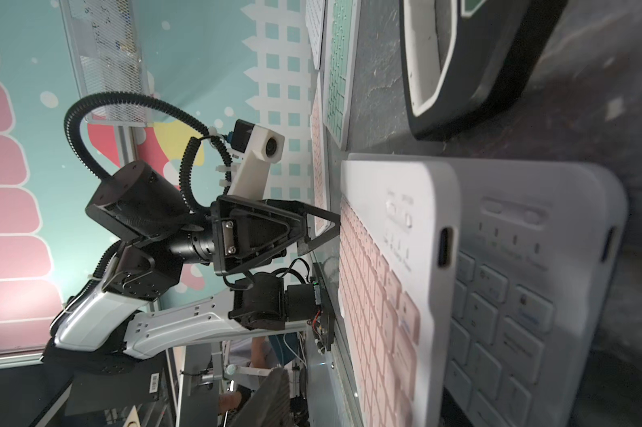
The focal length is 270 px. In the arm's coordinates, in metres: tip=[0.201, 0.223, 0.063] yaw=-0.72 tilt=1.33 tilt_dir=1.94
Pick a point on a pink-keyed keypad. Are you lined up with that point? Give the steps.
Pink-keyed keypad: at (384, 317)
Going straight down, the gripper lands at: (479, 371)
Gap right in the picture ≈ -0.009 m
Gap up in the picture ≈ 0.021 m
Picture right, in the arm's axes = (cos(yaw), sin(yaw)) = (cos(-0.72), sin(-0.72)) = (0.752, -0.659)
Picture up, in the arm's axes = (-sin(yaw), cos(yaw)) = (0.659, 0.752)
Move = gap right * picture right + gap up * picture up = -0.009 * (0.752, -0.659) + 0.021 * (0.659, 0.752) = (0.007, 0.022) m
Goal = tip + move = (0.201, 0.223) + (0.007, 0.022) = (0.208, 0.245) m
Length of the move = sqrt(0.007^2 + 0.022^2) = 0.023 m
Lined up (within 0.02 m)? 0.023 >= 0.02, so no
